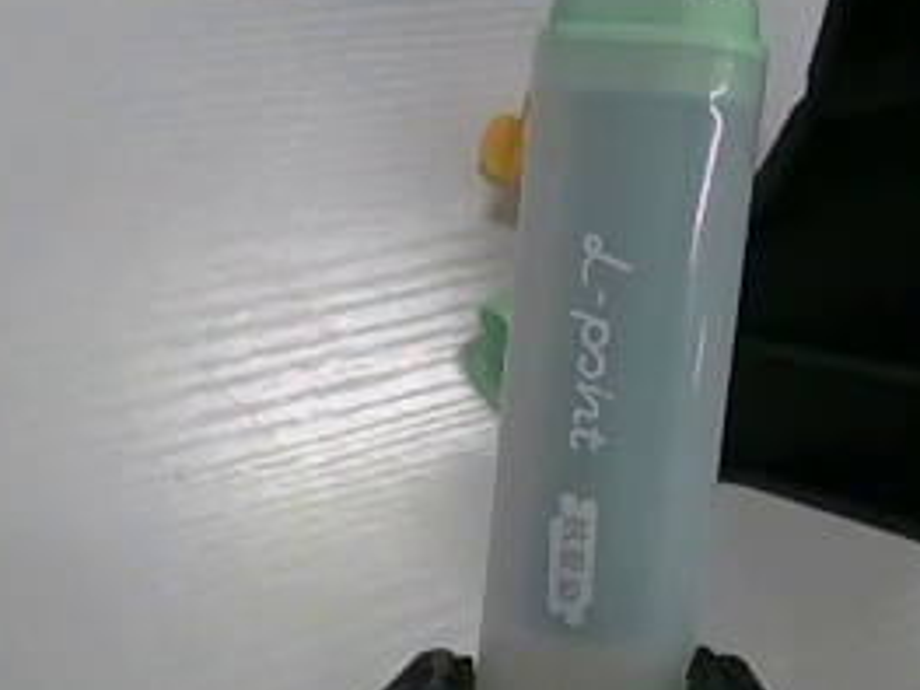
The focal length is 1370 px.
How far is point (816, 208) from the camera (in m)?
0.190
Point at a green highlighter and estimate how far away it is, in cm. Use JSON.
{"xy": [645, 106], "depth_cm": 12.6}
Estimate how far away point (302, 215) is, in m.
0.262
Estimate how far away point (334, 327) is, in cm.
25.9
